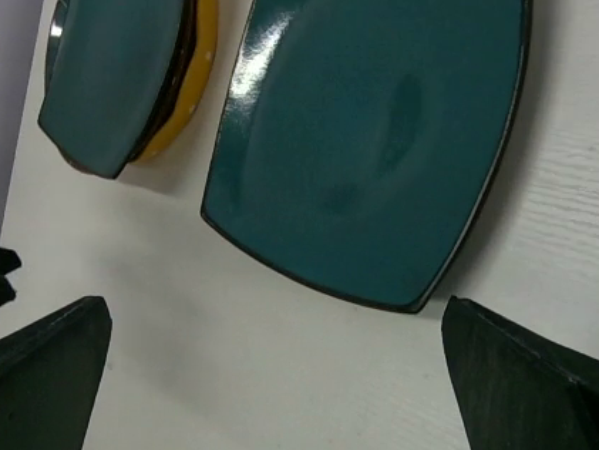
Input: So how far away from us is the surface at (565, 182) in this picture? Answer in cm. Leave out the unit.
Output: 23.7
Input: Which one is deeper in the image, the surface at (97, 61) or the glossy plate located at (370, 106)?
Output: surface at (97, 61)
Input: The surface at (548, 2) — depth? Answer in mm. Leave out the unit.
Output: 249
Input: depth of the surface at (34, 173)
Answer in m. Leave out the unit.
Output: 0.587
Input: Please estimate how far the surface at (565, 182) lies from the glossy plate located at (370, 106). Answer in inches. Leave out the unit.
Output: 3.8
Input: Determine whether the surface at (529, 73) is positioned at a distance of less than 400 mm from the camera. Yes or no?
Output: Yes
